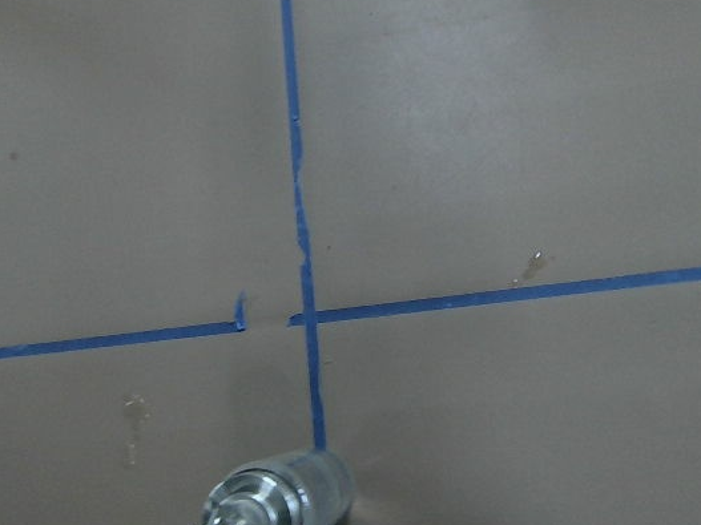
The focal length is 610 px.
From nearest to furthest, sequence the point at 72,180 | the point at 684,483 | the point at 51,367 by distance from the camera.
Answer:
the point at 684,483, the point at 51,367, the point at 72,180

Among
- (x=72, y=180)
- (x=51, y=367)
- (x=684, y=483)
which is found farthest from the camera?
(x=72, y=180)

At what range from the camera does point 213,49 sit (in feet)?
1.865

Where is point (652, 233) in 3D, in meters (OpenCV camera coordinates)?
(0.233, -0.022, 0.480)

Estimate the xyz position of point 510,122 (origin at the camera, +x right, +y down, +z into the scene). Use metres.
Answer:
(0.132, -0.116, 0.515)

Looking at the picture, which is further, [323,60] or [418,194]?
[323,60]

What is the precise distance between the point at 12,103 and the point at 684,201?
0.602 metres

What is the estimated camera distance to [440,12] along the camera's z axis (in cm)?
54.4

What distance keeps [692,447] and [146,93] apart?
537mm

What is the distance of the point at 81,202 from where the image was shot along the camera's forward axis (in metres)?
0.555

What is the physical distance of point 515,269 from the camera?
0.489 meters

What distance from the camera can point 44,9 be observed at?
604 mm

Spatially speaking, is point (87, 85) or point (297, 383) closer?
point (297, 383)

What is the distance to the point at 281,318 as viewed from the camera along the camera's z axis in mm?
507

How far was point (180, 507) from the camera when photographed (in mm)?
485

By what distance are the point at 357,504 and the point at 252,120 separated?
335 mm

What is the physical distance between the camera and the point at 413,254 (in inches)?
19.79

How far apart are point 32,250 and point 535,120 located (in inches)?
17.89

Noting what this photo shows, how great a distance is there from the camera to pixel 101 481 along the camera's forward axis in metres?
0.498

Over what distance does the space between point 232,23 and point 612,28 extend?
333mm

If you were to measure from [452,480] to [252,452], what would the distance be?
0.519 ft

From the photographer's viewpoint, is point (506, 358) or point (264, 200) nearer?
point (506, 358)

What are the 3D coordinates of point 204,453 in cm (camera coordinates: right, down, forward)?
(-11.8, 15.5, 49.1)
